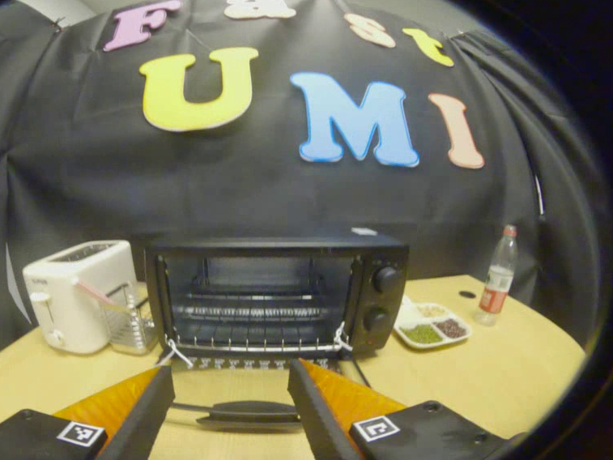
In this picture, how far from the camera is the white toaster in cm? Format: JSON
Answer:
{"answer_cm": 26.1}
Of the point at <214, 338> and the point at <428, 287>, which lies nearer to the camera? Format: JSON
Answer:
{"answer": "point at <214, 338>"}
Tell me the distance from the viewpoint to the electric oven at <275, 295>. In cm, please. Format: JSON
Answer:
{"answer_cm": 48.8}
